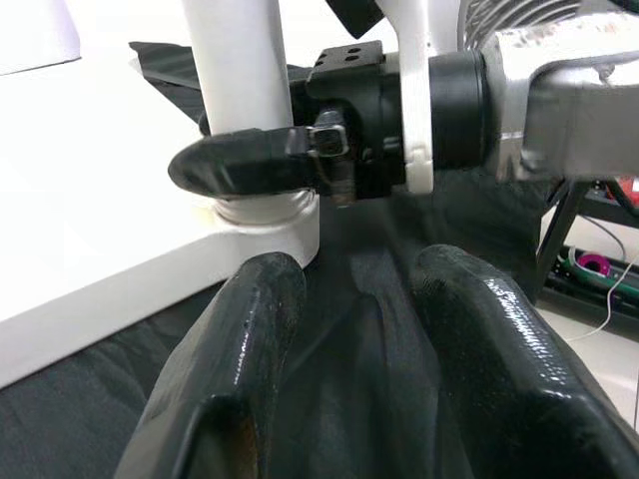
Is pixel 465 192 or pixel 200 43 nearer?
pixel 200 43

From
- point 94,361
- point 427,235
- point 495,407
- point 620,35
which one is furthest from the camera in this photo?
point 427,235

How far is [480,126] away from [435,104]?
0.018 m

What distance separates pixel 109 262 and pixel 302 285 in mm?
122

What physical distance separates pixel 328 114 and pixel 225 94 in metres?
0.042

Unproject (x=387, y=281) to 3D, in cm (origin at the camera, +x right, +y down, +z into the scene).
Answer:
(3.4, 2.3, 21.5)

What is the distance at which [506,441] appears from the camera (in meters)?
0.060

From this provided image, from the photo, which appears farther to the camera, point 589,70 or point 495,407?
point 589,70

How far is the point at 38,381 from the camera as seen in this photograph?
169 mm

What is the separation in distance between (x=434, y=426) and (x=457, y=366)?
9.5 centimetres

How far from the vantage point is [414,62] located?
0.434 ft

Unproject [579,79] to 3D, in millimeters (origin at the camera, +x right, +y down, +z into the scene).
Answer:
(81, -51, 128)

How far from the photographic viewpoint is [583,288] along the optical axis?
0.977 m

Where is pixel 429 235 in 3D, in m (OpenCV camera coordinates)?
(0.064, -0.003, 0.244)

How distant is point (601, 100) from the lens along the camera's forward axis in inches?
5.03

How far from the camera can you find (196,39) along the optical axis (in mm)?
151

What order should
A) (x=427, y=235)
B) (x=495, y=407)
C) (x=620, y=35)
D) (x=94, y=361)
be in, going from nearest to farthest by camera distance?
(x=495, y=407) < (x=620, y=35) < (x=94, y=361) < (x=427, y=235)

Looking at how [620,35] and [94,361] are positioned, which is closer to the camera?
[620,35]

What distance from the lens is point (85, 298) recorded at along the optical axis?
170 mm

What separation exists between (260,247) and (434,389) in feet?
0.323

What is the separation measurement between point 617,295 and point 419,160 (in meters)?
1.056

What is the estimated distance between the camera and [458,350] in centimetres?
7.3

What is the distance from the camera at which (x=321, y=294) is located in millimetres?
211
